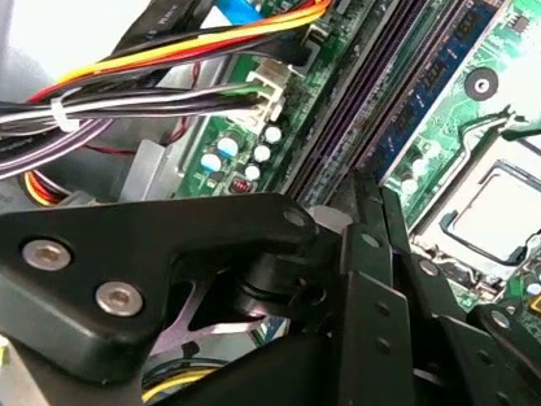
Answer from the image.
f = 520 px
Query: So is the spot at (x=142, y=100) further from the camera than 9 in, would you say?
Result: nope
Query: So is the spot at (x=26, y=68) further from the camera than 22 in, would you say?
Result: nope
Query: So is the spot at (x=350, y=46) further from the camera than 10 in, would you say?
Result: nope
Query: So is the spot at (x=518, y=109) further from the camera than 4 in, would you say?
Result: yep
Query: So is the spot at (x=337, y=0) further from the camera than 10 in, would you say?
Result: nope
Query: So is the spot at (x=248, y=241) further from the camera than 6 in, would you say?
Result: nope
